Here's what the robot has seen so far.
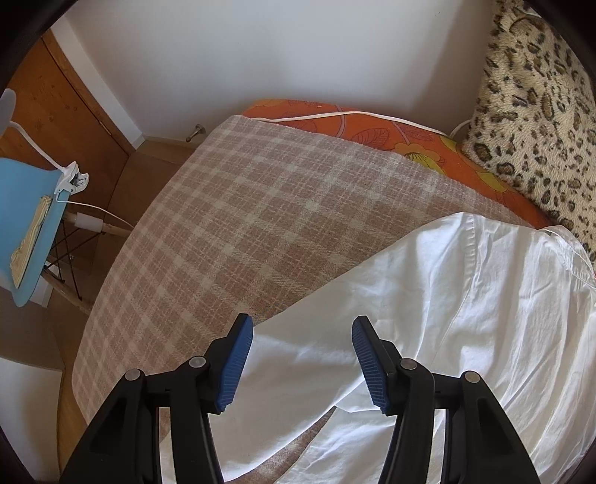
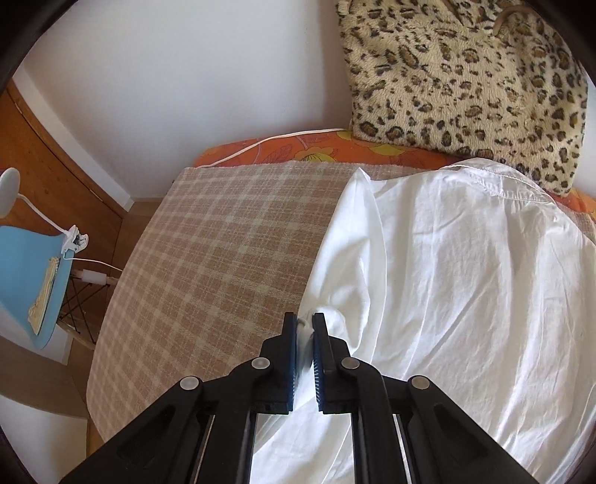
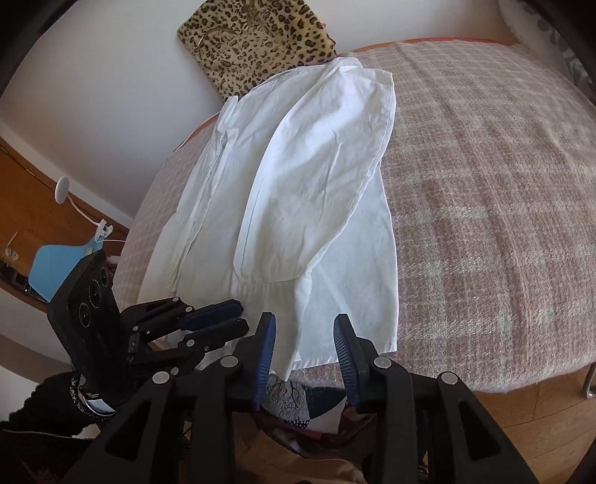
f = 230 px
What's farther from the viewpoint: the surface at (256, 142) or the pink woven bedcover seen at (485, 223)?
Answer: The surface at (256, 142).
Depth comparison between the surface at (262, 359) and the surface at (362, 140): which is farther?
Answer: The surface at (362, 140).
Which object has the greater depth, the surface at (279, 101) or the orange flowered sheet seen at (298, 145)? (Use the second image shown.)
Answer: The surface at (279, 101).
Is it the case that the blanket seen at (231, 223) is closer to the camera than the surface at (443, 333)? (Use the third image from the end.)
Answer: No.
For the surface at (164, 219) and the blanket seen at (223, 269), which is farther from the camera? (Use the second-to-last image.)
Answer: The surface at (164, 219).
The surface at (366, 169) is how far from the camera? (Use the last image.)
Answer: 7.3 in.
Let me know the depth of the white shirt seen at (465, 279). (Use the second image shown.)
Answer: 6.1 in.
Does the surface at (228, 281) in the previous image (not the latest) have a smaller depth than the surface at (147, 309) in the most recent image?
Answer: No.
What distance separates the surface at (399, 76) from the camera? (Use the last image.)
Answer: 9.0 in.
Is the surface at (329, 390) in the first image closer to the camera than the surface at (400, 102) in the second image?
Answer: Yes.
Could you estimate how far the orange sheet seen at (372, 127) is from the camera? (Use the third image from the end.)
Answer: 10.2 in.
